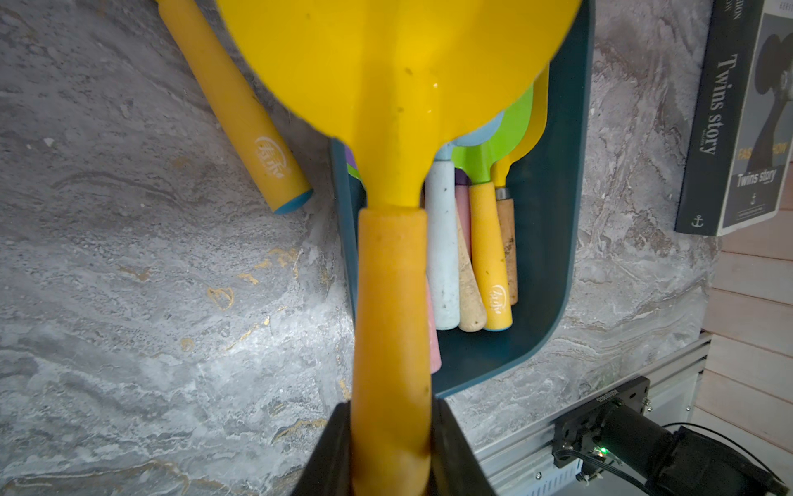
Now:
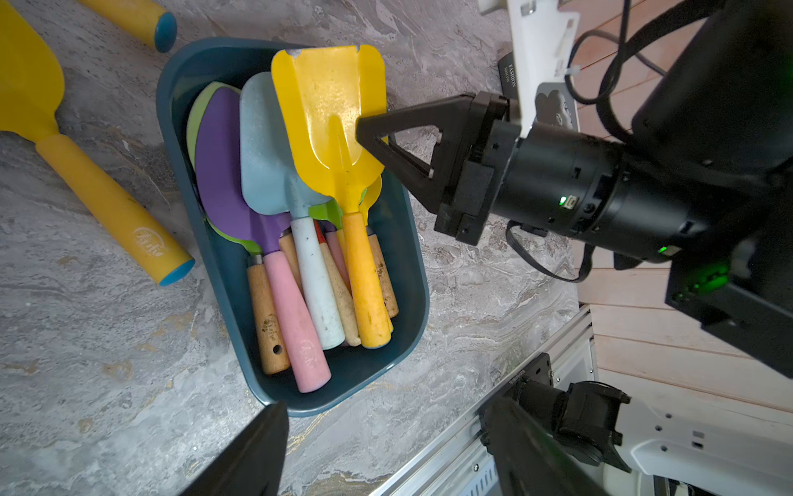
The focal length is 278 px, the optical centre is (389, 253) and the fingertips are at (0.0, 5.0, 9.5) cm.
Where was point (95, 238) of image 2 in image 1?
[211, 141]
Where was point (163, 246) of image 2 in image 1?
[285, 166]
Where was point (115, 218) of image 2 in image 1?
[236, 120]
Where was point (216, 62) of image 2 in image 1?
out of view
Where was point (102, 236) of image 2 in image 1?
[218, 140]
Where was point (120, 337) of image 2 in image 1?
[225, 262]
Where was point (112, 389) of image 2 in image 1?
[214, 315]
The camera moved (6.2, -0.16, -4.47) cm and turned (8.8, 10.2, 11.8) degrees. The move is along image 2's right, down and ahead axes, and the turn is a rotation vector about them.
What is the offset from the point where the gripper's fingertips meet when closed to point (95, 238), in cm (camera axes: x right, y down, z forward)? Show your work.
Match in image 1: (211, 141)
Lens distortion: small
Corrected for the turn = (211, 141) rotated by (-8.8, -10.2, -11.8) degrees = (124, 222)
Disparity in x = 124 − 95 = 29 px
Pixels from centre = 124 − 389 = -265 px
Depth = (focal length × move right − pixels from centre × move ahead) ÷ disparity = (278 × 6.2 − (-265) × (-4.47)) ÷ 29 = (1723.6 − 1184.55) ÷ 29 = 539.05 ÷ 29 = 18.6 cm
Right of the camera = (x − centre x) × depth ÷ focal length = (95 − 389) × 18.6 ÷ 278 = -19.7 cm
Down from the camera = (y − centre y) × depth ÷ focal length = (238 − 253) × 18.6 ÷ 278 = -1.0 cm
From the fingertips = (right, down, depth) − fingertips = (-19.7, -1.0, 18.6) − (0.0, 5.0, 9.5) = (-19.7, -6.0, 9.1) cm
Would closing now pinch that exact spot? no
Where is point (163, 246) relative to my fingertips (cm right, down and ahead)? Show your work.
Match in image 1: (285, 166)
Lens distortion: small
Corrected for the turn = (285, 166) rotated by (-8.8, -10.2, -11.8) degrees = (216, 235)
Disparity in x = 216 − 163 = 53 px
Pixels from centre = 216 − 389 = -173 px
Depth = (focal length × move right − pixels from centre × move ahead) ÷ disparity = (278 × 6.2 − (-173) × (-4.47)) ÷ 53 = (1723.6 − 773.31) ÷ 53 = 950.29 ÷ 53 = 17.9 cm
Right of the camera = (x − centre x) × depth ÷ focal length = (163 − 389) × 17.9 ÷ 278 = -14.6 cm
Down from the camera = (y − centre y) × depth ÷ focal length = (246 − 253) × 17.9 ÷ 278 = -0.5 cm
From the fingertips = (right, down, depth) − fingertips = (-14.6, -0.5, 17.9) − (0.0, 5.0, 9.5) = (-14.6, -5.5, 8.4) cm
Would closing now pinch that exact spot? no
